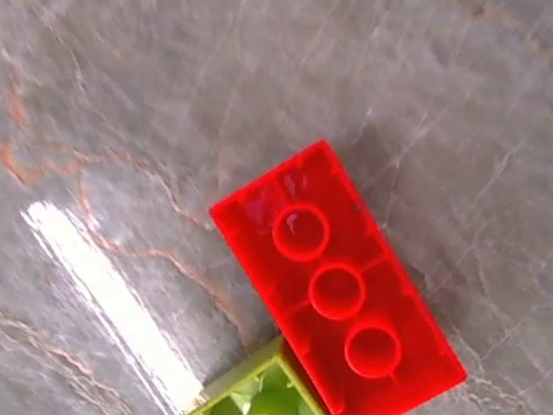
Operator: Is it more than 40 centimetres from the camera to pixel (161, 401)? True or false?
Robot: false
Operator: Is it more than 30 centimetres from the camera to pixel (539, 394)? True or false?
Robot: false
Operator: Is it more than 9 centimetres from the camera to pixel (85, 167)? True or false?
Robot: true
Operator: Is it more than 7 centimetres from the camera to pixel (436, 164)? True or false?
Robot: true
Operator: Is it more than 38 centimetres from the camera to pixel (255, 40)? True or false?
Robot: false
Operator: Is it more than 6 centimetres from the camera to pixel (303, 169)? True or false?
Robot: true
